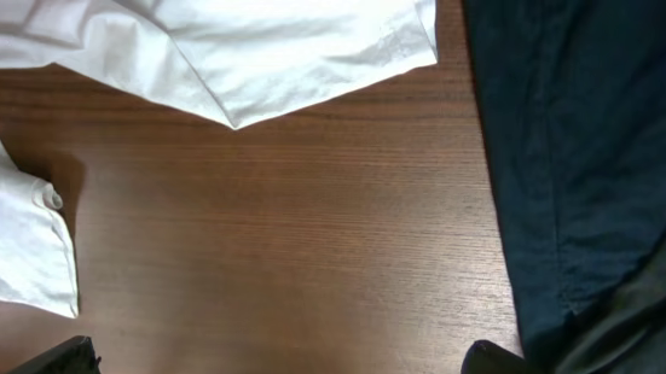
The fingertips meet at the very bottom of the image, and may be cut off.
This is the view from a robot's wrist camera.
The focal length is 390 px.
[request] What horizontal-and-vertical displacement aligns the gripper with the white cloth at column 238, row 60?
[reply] 0.025 m left, 0.058 m up
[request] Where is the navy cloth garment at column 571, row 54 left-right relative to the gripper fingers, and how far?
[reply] 0.147 m right
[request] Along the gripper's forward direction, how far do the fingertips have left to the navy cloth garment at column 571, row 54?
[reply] roughly 0.142 m
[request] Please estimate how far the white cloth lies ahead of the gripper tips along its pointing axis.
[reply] roughly 0.177 m
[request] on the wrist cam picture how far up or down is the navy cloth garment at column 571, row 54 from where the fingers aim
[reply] 0.064 m up
